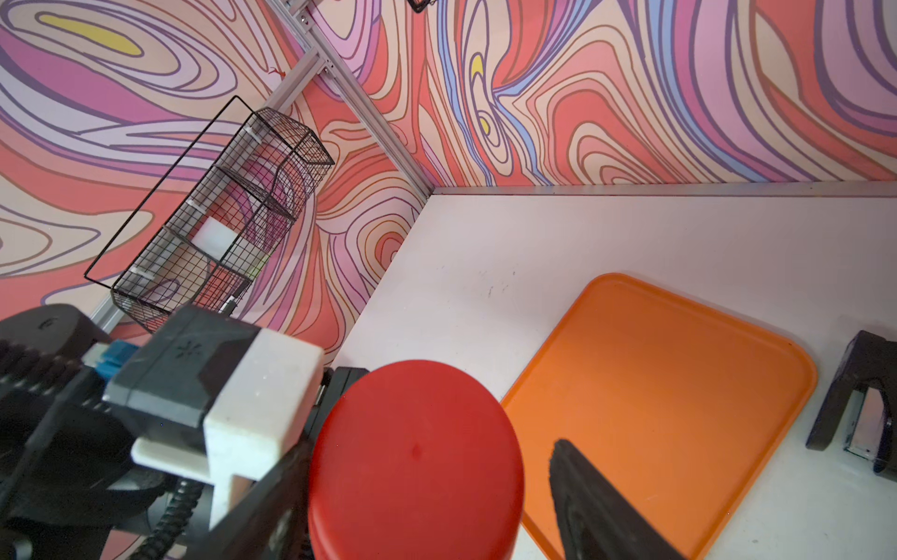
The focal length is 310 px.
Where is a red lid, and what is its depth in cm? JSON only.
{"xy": [416, 483], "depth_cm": 8.3}
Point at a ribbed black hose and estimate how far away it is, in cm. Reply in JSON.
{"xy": [169, 531], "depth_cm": 12.7}
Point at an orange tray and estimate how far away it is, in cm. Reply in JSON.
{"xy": [674, 389], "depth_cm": 34.6}
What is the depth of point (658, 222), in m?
0.454
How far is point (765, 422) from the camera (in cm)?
29.7
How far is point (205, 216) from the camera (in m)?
0.560
